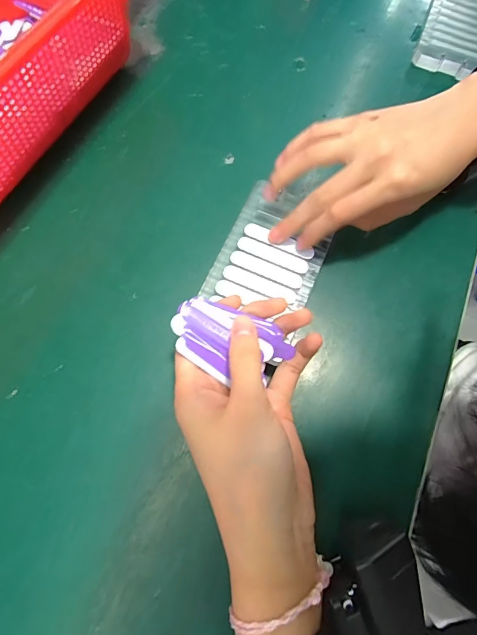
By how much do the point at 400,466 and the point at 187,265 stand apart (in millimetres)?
186

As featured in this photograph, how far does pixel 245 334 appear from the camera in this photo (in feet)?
0.661

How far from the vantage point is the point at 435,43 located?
336 millimetres

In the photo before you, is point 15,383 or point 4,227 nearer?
point 15,383

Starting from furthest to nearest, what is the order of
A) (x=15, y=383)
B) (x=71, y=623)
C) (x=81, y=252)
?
(x=81, y=252) > (x=15, y=383) > (x=71, y=623)

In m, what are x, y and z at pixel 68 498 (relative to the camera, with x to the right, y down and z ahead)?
(-0.095, 0.101, 0.234)

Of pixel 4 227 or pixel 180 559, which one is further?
pixel 4 227

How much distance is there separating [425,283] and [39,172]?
0.304 metres

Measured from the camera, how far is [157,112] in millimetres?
317

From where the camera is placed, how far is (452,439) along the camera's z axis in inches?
15.22

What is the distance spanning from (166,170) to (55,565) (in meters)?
0.261

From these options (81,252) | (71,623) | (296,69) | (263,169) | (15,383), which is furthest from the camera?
(296,69)

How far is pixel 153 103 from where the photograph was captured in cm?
32.0

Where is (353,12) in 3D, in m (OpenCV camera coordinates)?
(0.119, -0.316, 0.364)

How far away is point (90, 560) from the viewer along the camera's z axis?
22.6 cm

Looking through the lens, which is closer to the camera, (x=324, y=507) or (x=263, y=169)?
(x=324, y=507)

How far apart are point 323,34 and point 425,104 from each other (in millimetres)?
196

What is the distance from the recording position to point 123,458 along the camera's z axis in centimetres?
23.9

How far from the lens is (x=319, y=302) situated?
0.264m

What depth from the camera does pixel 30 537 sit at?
22.7cm

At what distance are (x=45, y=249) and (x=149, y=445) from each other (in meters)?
0.152

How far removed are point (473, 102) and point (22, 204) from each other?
0.314 meters

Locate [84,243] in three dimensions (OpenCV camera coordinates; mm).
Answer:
(-108, -53, 275)
